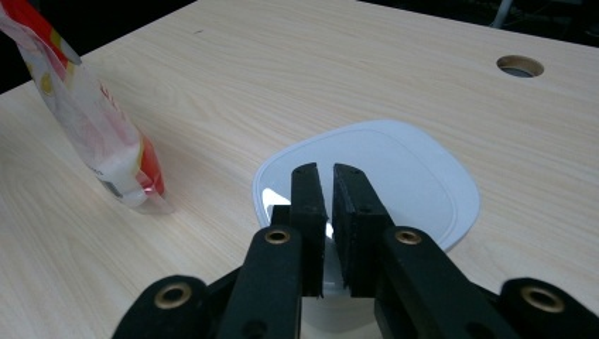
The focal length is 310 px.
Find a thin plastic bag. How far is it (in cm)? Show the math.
Location: (113, 146)
Opposite edges: (61, 126), (106, 89)
Apparent size = √((106 − 61)² + (126 − 89)²) = 58 px
True size ≈ 3.7 cm
Distance = focal length × true size / apparent size = 310 × 3.7 / 58 = 19.8 cm
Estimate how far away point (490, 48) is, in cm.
39.5
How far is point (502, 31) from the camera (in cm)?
41.9
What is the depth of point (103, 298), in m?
0.22
